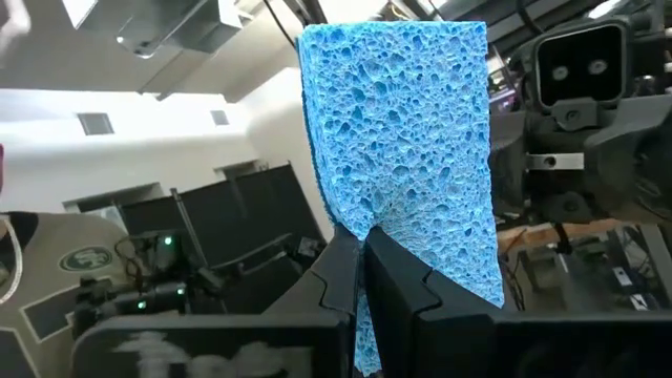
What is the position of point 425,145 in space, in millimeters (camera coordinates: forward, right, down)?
(110, 29, -13)

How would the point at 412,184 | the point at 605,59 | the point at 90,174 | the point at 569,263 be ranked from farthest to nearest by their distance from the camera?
the point at 90,174
the point at 569,263
the point at 605,59
the point at 412,184

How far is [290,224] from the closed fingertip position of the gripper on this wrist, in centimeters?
343.6

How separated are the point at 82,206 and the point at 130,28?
5.902 ft

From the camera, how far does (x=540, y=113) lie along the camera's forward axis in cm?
20.5

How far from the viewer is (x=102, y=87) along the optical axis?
11.568 feet

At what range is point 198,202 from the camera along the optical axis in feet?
9.186

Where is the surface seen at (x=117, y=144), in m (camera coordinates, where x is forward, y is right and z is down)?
(3.461, -2.216, -0.425)

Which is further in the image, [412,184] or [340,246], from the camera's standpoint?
[412,184]

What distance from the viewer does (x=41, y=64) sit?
292.1 centimetres

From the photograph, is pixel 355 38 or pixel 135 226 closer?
pixel 355 38

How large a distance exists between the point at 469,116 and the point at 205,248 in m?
2.792

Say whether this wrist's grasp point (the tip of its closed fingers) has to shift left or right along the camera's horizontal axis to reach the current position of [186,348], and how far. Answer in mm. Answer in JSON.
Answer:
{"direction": "left", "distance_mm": 25}

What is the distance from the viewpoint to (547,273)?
92.21 inches

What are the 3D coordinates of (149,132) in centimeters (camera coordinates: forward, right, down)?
(371.6, -201.8, -58.2)

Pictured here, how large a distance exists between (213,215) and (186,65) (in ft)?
6.011

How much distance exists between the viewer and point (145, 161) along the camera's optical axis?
3.561m

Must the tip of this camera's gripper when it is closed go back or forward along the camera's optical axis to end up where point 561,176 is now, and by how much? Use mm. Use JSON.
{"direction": "forward", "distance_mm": 80}

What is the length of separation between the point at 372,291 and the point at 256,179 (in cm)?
343.3

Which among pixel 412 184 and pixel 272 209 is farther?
pixel 272 209

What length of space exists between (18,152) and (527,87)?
3.933 meters

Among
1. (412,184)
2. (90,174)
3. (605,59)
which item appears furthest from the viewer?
(90,174)

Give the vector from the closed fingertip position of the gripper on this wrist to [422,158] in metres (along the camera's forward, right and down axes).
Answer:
(0.001, 0.018, -0.028)

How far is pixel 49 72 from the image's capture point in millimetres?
3053

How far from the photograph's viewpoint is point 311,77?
97mm

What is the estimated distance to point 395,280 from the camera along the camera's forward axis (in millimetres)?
71

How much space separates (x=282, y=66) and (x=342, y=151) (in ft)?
13.998
